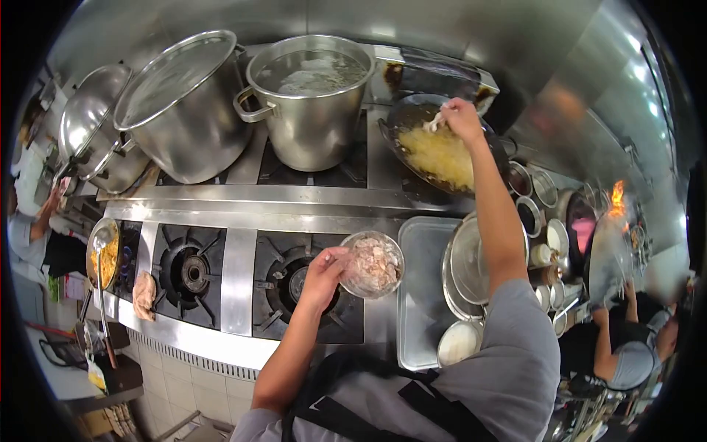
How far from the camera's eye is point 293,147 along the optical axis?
0.51 metres

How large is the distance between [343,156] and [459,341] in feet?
2.04

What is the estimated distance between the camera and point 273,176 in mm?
587

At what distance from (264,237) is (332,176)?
255 millimetres

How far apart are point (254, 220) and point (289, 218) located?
0.11 m

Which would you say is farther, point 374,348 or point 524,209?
point 524,209

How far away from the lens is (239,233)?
59.5cm

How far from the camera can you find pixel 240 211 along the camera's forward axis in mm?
605

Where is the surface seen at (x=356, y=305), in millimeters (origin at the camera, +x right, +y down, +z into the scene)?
(-5, 233, 578)

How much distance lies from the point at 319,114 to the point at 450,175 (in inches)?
14.77

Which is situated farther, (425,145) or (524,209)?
(524,209)

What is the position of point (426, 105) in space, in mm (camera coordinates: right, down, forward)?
(224, -366, 651)

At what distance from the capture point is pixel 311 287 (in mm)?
383

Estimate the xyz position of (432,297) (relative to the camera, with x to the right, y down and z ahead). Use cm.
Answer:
(21.3, 22.9, 60.1)

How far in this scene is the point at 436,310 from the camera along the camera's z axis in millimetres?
586

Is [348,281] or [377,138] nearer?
[348,281]

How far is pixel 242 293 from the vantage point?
0.55m

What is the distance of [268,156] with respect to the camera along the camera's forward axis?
0.59 meters

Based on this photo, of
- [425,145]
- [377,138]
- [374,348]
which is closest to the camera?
[374,348]

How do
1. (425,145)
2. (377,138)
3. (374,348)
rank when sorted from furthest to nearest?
1. (377,138)
2. (425,145)
3. (374,348)

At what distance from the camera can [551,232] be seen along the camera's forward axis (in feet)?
2.13

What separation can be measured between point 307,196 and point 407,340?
0.47m

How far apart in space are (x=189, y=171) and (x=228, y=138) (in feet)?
0.56
